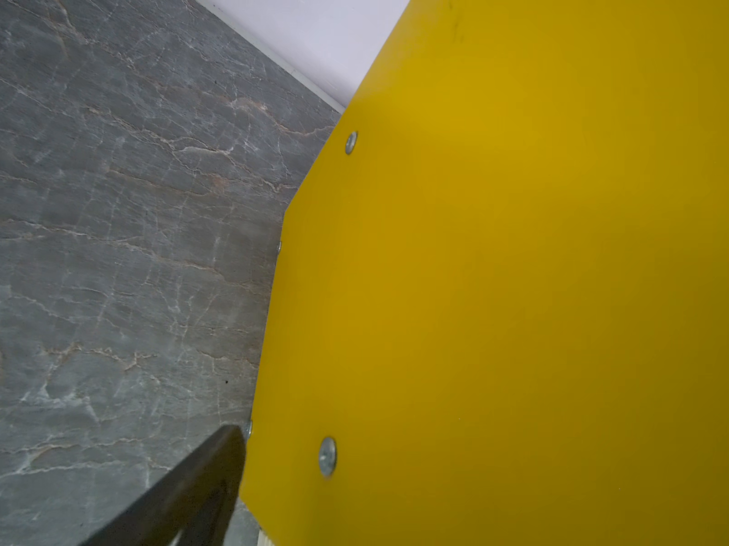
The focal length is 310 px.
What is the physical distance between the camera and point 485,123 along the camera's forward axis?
72 mm

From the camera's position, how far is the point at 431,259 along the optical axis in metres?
0.080

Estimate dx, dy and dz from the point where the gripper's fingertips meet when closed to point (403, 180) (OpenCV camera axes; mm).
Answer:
(8, -79, 8)

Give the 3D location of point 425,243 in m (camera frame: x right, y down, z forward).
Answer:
(0.017, -0.008, 0.083)

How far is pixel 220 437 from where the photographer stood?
88 mm

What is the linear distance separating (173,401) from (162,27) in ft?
0.956

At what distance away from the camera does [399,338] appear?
0.276ft

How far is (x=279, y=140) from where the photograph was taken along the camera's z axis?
299 millimetres

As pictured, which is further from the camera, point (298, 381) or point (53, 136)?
point (53, 136)

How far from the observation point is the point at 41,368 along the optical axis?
0.180 meters

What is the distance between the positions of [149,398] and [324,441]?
0.150 meters

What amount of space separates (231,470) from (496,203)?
0.099 metres

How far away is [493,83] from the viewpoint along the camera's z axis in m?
0.073

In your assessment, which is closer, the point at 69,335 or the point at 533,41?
the point at 533,41

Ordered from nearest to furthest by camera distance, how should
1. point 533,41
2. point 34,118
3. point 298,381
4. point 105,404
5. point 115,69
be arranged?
1. point 533,41
2. point 298,381
3. point 105,404
4. point 34,118
5. point 115,69

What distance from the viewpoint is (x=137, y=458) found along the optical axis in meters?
0.188

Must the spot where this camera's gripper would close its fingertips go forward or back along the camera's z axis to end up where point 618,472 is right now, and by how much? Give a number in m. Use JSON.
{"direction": "back", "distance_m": 0.054}

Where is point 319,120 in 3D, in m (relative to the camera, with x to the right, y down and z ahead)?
(-0.047, -0.155, 0.333)

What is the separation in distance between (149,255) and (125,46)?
0.553ft

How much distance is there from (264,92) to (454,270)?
0.314 metres

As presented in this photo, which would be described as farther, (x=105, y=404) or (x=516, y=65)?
(x=105, y=404)

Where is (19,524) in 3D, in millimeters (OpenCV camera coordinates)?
(-168, 114, 161)

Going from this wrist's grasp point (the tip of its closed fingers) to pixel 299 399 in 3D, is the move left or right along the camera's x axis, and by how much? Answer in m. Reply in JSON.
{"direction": "left", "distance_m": 0.033}

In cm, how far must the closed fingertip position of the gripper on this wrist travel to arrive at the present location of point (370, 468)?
1.1

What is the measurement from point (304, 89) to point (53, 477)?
0.344 m

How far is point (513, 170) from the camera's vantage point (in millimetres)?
62

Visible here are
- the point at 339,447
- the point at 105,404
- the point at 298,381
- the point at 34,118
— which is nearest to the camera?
the point at 339,447
